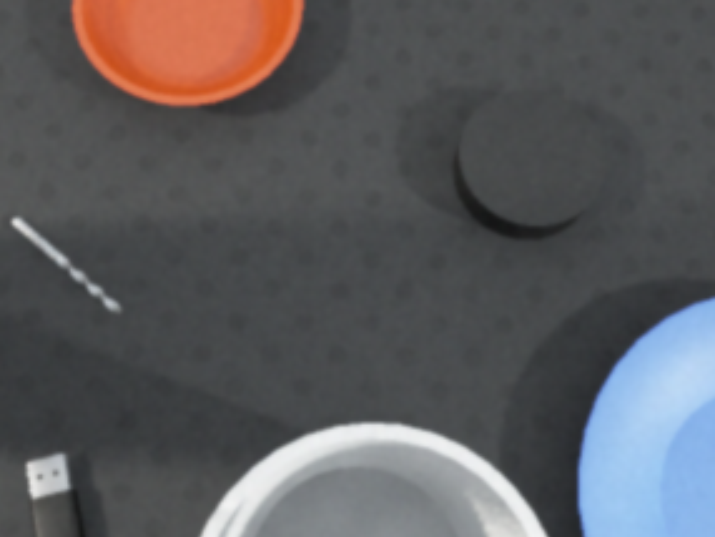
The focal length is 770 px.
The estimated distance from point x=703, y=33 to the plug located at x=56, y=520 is 0.302 m.
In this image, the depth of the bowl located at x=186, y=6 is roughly 0.306 m.
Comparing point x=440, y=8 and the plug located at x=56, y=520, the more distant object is point x=440, y=8.
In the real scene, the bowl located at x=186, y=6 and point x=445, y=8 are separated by 0.101 m, point to point.
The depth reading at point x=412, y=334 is 0.272 m.
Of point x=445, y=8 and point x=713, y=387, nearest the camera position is point x=713, y=387.
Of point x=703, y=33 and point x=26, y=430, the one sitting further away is point x=703, y=33.
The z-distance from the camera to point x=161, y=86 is 0.290 m.
